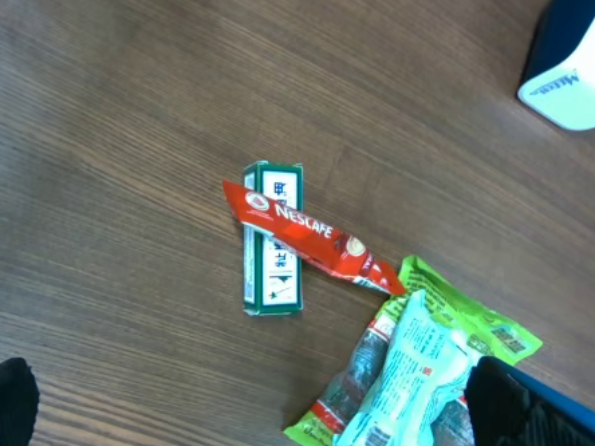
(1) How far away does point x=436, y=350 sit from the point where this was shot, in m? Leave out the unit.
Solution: 0.291
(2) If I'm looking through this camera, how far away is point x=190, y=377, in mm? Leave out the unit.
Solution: 275
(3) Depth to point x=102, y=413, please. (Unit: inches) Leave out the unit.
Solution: 9.9
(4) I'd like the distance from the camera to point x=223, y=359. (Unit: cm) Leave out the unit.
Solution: 28.5
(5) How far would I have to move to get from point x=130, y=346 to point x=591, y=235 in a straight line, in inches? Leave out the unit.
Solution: 16.9
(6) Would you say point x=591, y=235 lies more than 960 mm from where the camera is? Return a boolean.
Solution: false
